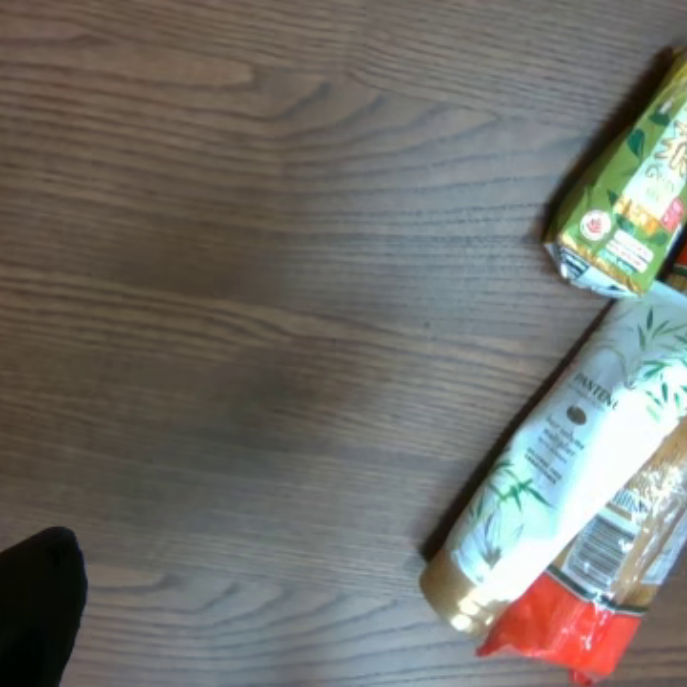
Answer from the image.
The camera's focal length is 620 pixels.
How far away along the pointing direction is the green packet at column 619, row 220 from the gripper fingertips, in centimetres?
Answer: About 22.8 centimetres along the axis.
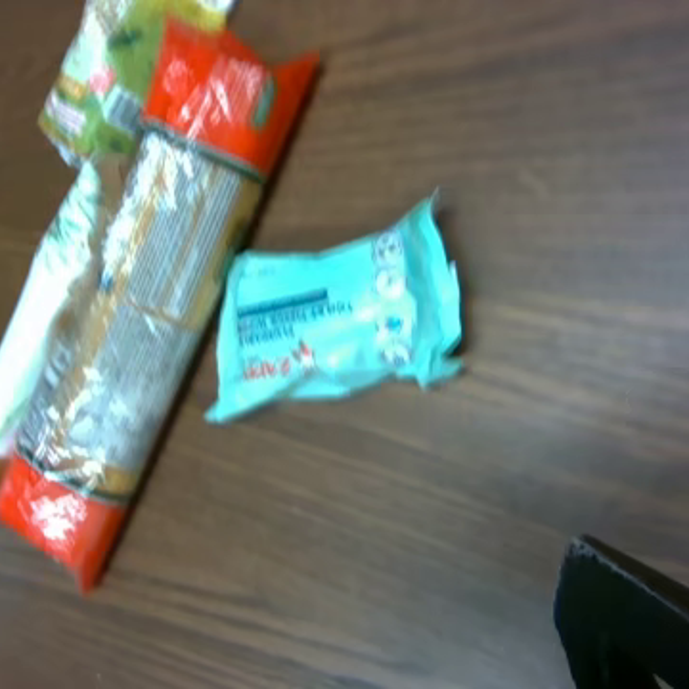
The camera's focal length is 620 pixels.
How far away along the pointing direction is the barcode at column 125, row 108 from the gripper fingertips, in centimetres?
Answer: About 28.6 centimetres along the axis.
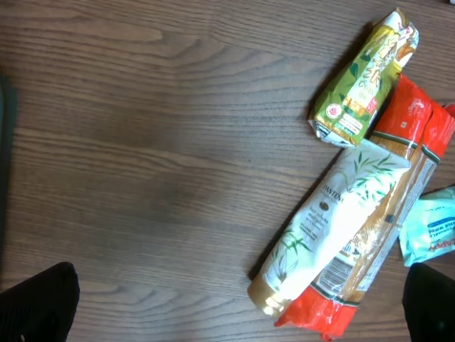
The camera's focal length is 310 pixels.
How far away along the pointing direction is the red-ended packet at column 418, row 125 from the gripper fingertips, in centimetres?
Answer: About 22.6 centimetres along the axis.
